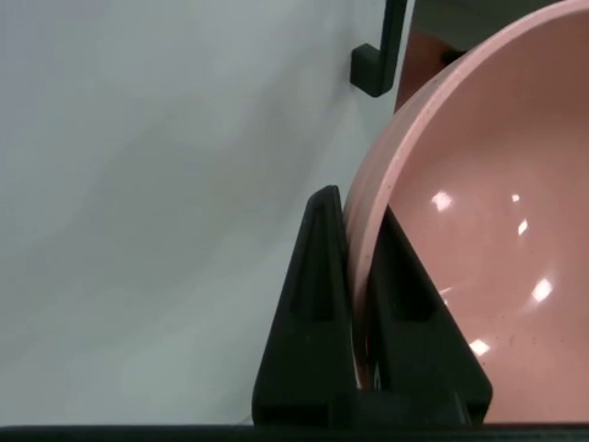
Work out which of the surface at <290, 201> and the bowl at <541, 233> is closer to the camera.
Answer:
The bowl at <541, 233>
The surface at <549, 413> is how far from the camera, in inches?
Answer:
6.0in
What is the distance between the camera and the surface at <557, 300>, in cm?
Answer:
16.8cm
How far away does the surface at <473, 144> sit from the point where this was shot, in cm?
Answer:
14.6cm
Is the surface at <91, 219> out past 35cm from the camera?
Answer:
No
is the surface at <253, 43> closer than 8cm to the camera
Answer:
No
